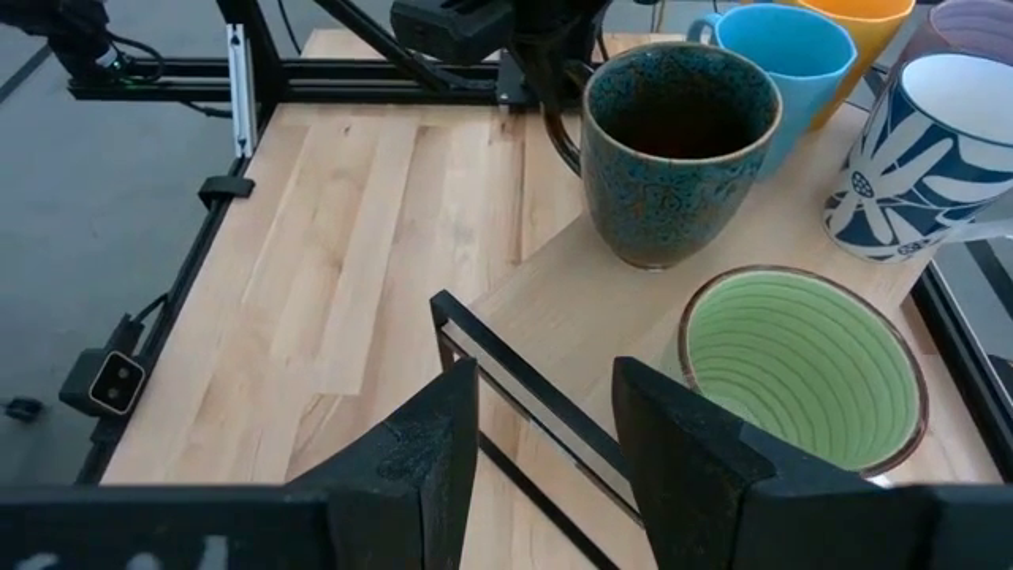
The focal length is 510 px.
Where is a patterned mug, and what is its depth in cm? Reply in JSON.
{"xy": [934, 155], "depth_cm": 27.1}
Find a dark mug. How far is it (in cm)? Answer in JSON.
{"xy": [678, 146], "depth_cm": 32.4}
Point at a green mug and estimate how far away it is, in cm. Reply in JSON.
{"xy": [800, 368], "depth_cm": 22.6}
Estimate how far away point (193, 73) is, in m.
0.73
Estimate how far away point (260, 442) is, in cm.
42.7
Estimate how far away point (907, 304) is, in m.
0.50
